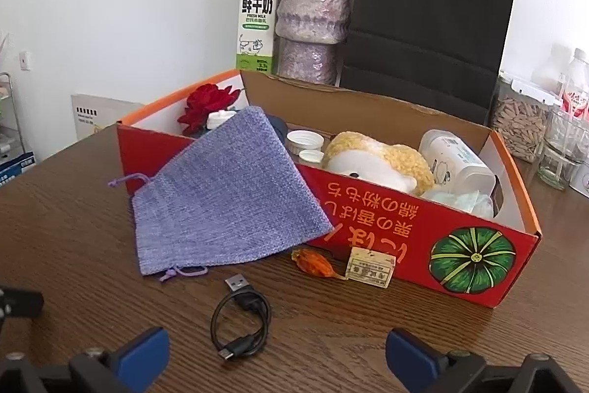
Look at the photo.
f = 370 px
Query: Trading the positions of the plush toy at (377, 163) and the purple drawstring pouch at (220, 200), which of them, the purple drawstring pouch at (220, 200) or the plush toy at (377, 163), moves to the left?
A) the purple drawstring pouch
B) the plush toy
Result: B
Query: In a horizontally flipped copy of this image, which side of the purple drawstring pouch at (220, 200) would the white bottle at (455, 161) be on, right or left?
A) right
B) left
Result: B
Query: If the red cardboard box at (470, 254) gets towed away from the middle of the image, which side goes last, right or left?
A) left
B) right
Result: A
